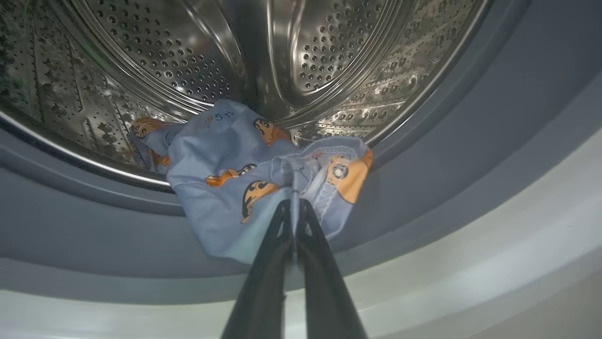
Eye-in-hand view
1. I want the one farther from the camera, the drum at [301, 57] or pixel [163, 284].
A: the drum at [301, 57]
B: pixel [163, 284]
A
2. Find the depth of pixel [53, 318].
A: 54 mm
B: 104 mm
B
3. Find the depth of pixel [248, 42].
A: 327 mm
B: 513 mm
A
